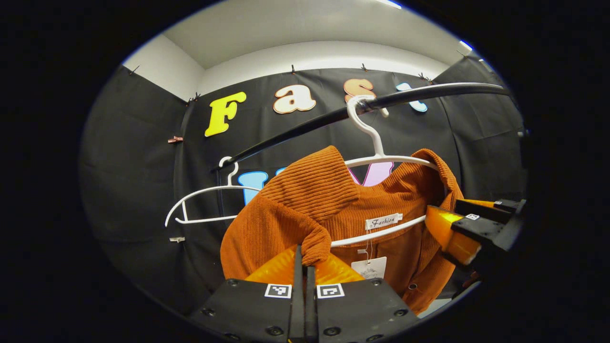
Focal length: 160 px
Operator: Which is the far one, the spot at <289, 103> or the black rail at <362, 106>?
Robot: the spot at <289, 103>
Operator: Please give distance of the orange cardigan at <381, 204> from the black rail at <362, 106>.
Robot: 15 cm
Operator: Please compute the straight-line distance between the spot at <387, 232> and the spot at <332, 168>.
Robot: 13 cm
